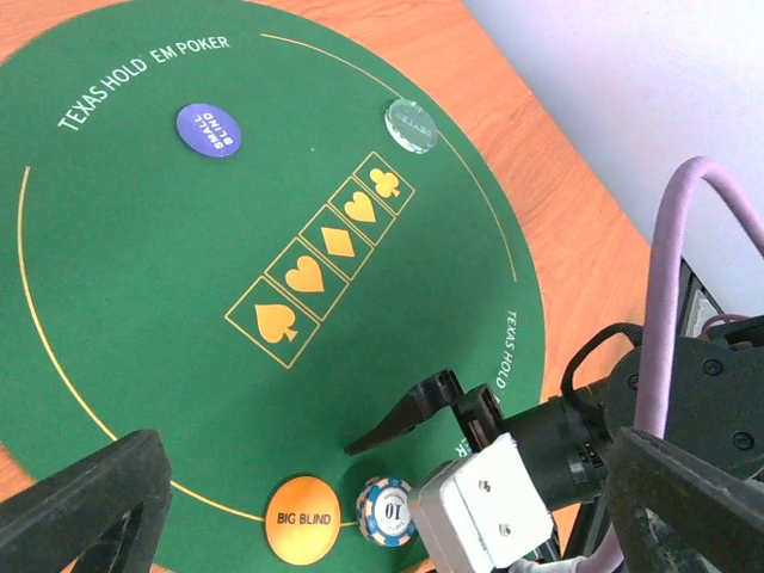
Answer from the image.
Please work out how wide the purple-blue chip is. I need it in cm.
4.7 cm
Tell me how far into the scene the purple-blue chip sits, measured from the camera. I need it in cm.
34.8 cm
